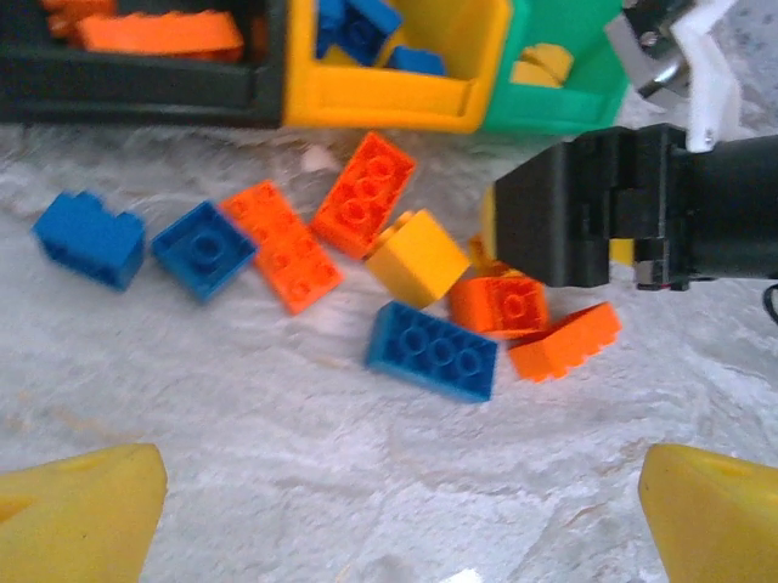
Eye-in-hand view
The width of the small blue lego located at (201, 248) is 3.2 centimeters.
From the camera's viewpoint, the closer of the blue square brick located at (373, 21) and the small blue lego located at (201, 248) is the small blue lego.
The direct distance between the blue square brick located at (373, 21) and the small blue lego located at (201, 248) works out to 16.4 centimeters.
